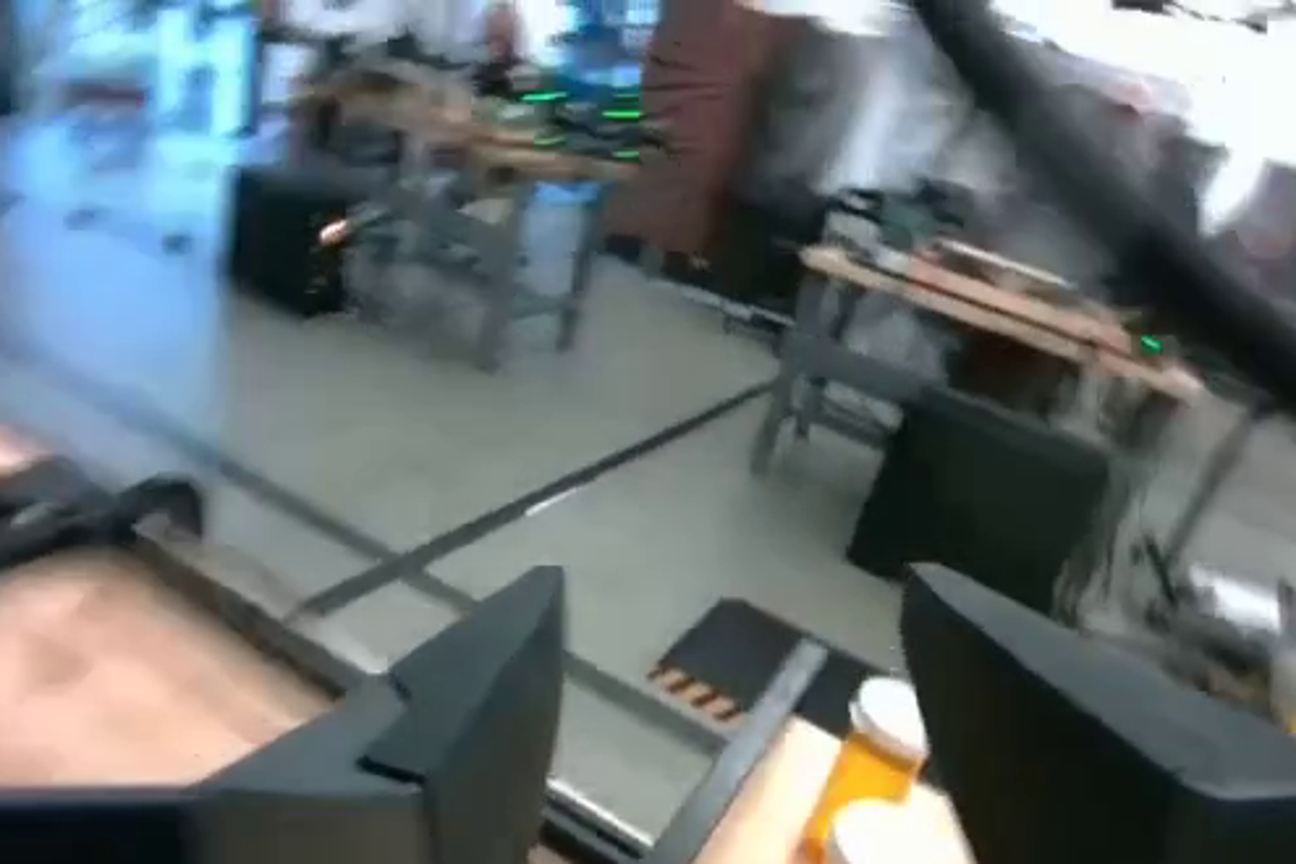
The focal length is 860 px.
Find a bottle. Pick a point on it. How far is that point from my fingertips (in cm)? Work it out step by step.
Where the fingertips would meet: pixel (758, 618), depth ≈ 10.9 cm
Bottle: pixel (881, 755), depth ≈ 26.1 cm
Ahead = object depth - fingertip depth = 26.1 - 10.9 = 15.2 cm
Right of the fingertips ≈ 5.2 cm
Down from the fingertips ≈ 6.8 cm
Straight-line distance = √(ahead² + right² + down²) = √(15.2² + 5.2² + 6.8²) = 17.4 cm
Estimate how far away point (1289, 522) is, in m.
3.436
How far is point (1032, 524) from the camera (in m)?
2.286
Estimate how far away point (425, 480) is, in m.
2.420
